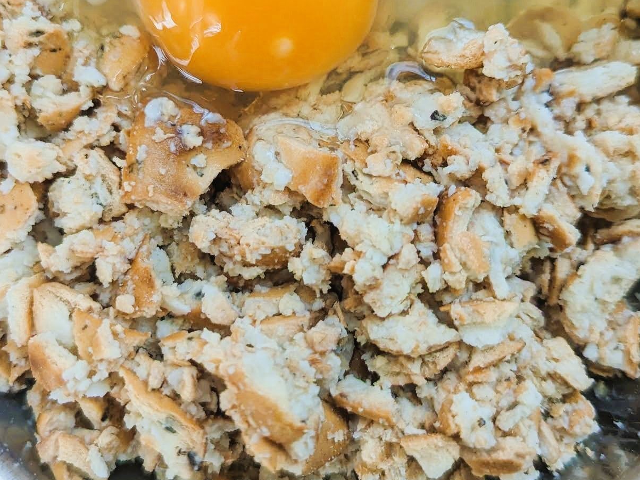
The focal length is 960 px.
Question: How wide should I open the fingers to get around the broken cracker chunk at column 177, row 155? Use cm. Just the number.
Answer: 1.7

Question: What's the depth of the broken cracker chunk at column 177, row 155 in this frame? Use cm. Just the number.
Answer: 15.5

